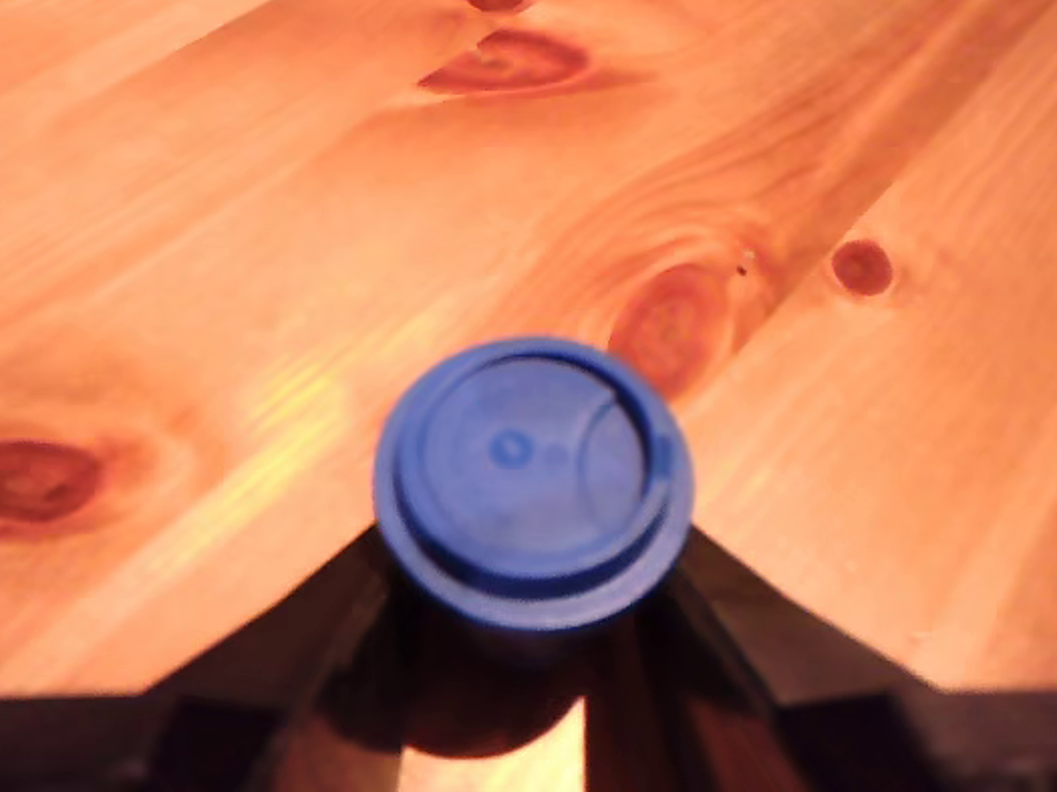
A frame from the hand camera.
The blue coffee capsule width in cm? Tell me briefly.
Around 3 cm, I'd say.
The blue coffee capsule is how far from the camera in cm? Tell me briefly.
9 cm from the camera.
